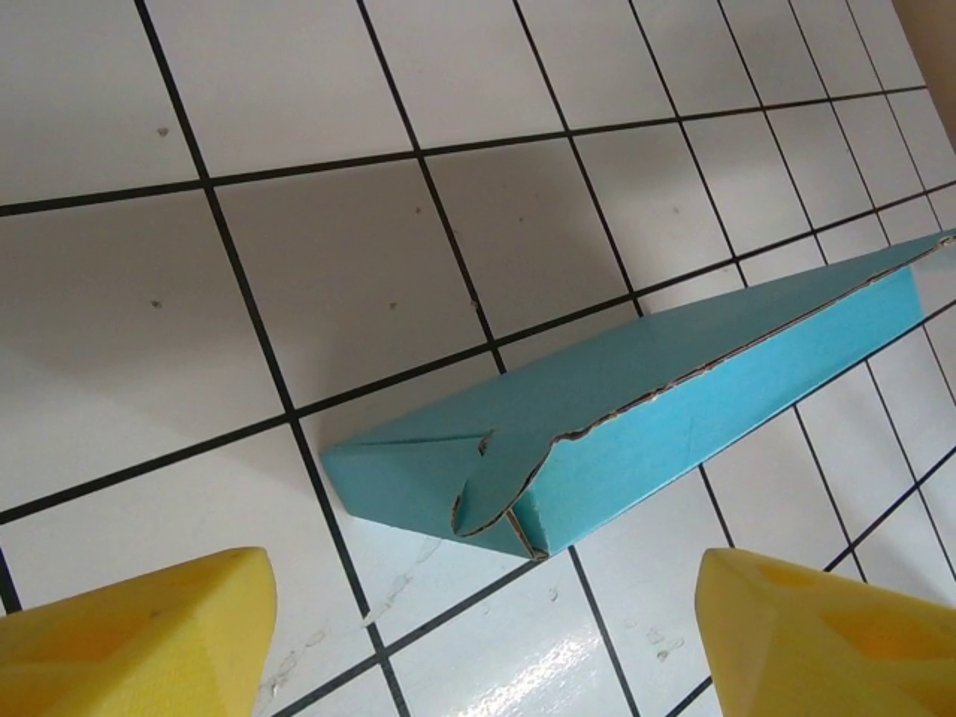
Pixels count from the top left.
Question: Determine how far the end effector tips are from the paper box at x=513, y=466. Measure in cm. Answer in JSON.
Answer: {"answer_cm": 3.1}

